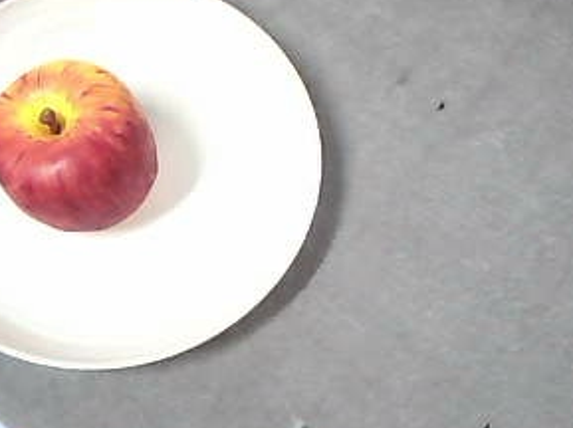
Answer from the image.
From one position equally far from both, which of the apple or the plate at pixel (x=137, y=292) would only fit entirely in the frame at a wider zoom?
the plate

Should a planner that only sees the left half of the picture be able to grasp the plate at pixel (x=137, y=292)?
yes

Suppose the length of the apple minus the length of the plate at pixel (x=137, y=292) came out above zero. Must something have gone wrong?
yes

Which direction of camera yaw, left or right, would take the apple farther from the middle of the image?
right

